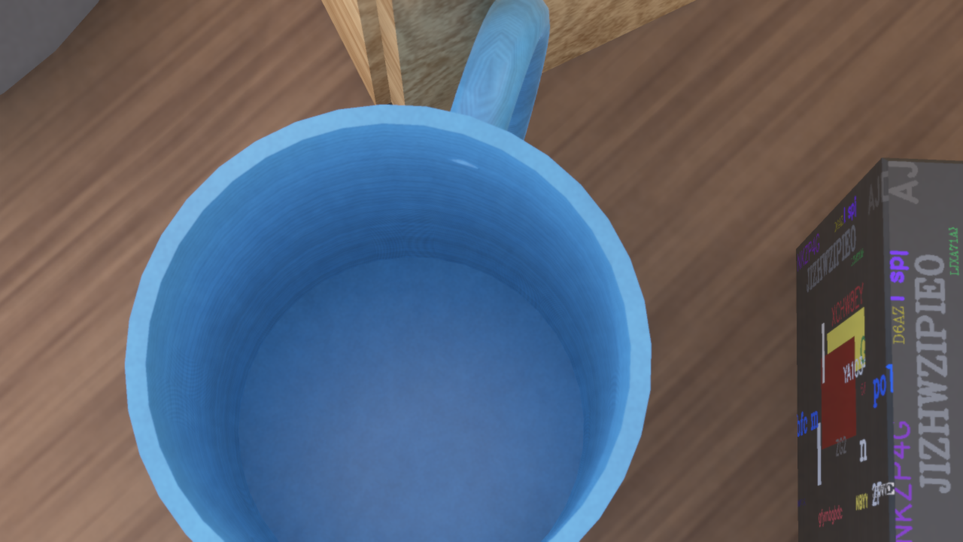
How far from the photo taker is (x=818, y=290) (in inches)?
11.48

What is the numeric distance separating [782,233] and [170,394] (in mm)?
144

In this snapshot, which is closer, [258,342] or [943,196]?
[943,196]

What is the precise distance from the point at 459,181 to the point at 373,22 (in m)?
0.04

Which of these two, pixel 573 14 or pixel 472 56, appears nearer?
pixel 472 56

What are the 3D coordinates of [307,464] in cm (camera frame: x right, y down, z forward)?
(-3.5, 3.9, 30.0)

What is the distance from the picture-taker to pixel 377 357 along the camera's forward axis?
305mm

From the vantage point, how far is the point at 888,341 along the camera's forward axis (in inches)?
9.54

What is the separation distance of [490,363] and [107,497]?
0.272ft

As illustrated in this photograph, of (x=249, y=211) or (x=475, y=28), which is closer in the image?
(x=249, y=211)

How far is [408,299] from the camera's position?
308 mm

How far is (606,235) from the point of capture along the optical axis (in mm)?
219

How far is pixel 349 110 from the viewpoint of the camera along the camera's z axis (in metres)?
0.22

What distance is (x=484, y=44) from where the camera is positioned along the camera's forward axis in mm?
239

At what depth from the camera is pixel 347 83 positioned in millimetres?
322

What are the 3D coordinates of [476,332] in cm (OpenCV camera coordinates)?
(-0.1, 1.3, 30.7)

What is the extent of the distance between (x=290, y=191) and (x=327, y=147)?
16mm
